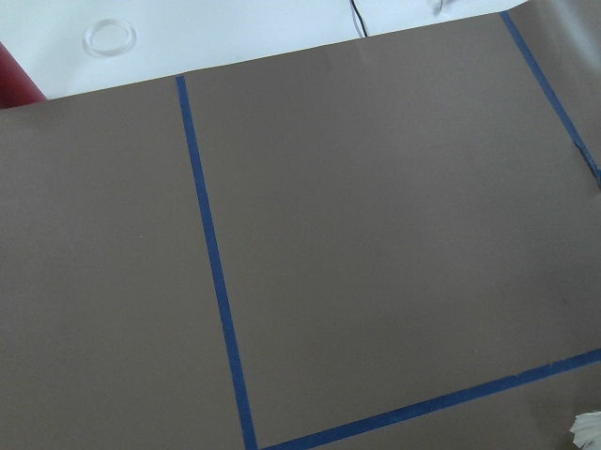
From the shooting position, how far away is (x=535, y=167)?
444 mm

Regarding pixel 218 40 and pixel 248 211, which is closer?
pixel 248 211

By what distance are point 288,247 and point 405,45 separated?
0.283m

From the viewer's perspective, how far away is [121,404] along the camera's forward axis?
0.356 m

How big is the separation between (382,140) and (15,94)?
1.322 ft

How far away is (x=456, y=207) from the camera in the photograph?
0.425 metres

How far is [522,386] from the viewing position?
1.220ft

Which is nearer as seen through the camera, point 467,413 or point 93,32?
point 467,413

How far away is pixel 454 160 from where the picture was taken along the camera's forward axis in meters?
0.443

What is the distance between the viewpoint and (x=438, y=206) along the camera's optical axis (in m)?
0.425

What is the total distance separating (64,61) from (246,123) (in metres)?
0.257

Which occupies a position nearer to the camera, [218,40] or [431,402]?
[431,402]

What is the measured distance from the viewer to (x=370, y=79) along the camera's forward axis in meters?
0.473

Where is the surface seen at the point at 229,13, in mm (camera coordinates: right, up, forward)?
(-84, 302, 553)

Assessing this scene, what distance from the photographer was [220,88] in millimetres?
462

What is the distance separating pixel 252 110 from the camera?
0.455 meters

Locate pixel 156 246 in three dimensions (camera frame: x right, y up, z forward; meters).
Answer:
(-0.129, -0.001, 0.402)

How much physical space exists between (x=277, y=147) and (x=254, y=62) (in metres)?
0.113

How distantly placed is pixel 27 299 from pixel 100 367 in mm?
95

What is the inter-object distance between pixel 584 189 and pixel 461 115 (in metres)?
0.149

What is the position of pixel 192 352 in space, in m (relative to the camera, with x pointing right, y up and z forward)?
(-0.088, -0.094, 0.372)
